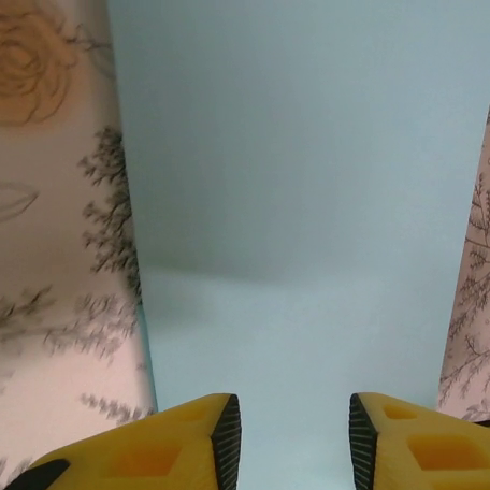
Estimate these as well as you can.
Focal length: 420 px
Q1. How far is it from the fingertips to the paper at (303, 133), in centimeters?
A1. Approximately 7.4 centimeters

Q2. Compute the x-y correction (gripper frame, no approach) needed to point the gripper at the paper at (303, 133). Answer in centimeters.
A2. 0.3 centimeters to the right / 5.1 centimeters up

